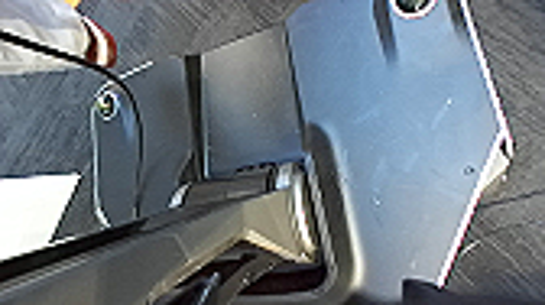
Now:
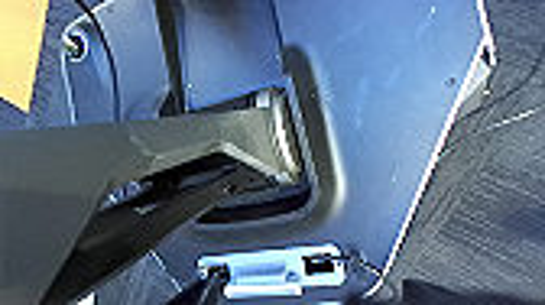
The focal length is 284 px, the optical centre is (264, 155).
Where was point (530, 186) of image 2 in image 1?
out of view
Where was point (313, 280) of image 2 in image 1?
out of view
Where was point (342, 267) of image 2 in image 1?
out of view
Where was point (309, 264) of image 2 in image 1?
out of view
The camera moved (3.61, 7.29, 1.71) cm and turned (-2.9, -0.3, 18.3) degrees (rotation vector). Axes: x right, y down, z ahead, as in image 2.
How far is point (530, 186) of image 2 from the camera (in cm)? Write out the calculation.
Match in image 1: out of view, so can't triangulate
Depth ≈ 51.7 cm
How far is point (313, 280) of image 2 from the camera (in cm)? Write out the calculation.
Match in image 1: out of view, so can't triangulate
Depth ≈ 38.3 cm
